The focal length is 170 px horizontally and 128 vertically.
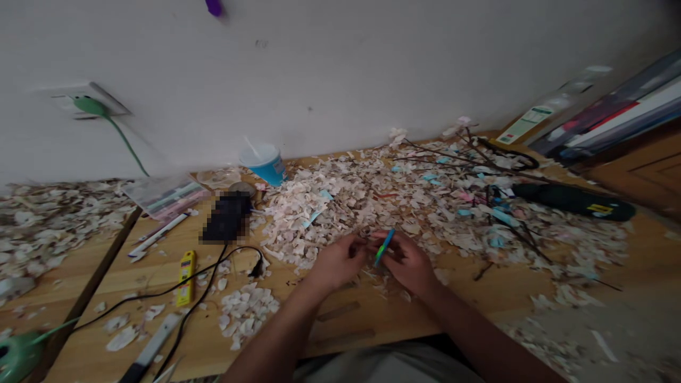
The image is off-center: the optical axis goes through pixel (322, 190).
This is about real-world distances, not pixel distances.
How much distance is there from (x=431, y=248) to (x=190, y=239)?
1.834 ft

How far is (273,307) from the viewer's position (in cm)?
31.1

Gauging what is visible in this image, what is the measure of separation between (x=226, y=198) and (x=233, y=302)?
0.975 ft

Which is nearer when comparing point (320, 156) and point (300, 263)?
point (300, 263)

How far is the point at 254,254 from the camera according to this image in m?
0.38

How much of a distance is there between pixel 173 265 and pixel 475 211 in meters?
0.68

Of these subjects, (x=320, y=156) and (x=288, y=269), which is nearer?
(x=288, y=269)

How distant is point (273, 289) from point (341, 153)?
1.686 ft

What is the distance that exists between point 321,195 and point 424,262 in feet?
0.80

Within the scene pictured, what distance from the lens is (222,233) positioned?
386 millimetres

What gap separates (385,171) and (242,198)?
40.5 centimetres

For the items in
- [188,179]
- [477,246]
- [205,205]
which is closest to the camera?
[477,246]

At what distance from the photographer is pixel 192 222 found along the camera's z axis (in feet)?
1.47

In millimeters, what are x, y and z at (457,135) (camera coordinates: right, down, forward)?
(414, -225, 518)

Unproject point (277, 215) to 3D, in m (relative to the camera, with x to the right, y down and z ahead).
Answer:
(-0.110, 0.076, 0.403)

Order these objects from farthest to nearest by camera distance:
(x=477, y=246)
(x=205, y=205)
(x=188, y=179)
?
(x=188, y=179) > (x=205, y=205) > (x=477, y=246)

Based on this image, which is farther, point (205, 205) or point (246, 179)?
point (246, 179)

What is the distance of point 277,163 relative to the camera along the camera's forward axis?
15.52 inches

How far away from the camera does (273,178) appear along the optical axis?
1.428 feet

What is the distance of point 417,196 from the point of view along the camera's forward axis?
43.1 cm

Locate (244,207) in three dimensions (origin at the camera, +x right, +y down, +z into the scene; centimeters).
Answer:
(-20.9, 5.6, 44.7)

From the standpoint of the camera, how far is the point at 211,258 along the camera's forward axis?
1.253 ft

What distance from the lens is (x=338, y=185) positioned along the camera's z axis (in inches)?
15.40
